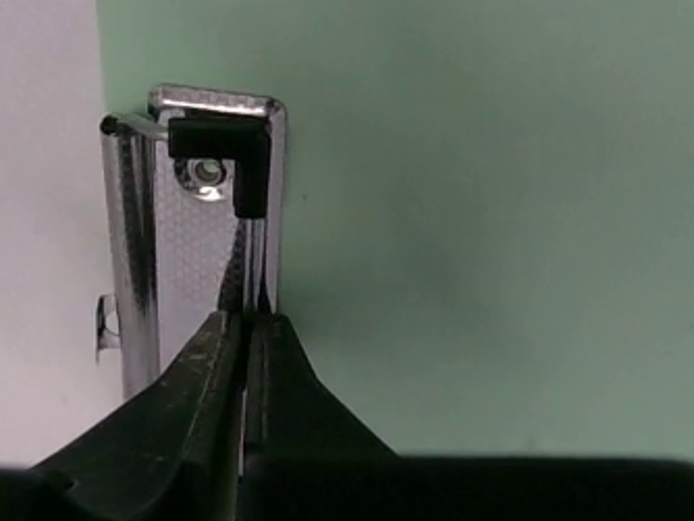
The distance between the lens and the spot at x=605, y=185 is 14.8 centimetres.
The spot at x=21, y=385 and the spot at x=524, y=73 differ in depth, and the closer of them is the spot at x=524, y=73.
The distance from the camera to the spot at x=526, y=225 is 15.3 centimetres.
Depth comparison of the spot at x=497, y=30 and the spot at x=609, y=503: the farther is the spot at x=497, y=30.
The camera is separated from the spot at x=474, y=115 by 14.4 centimetres.
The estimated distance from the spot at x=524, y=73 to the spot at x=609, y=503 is 11.4 centimetres.
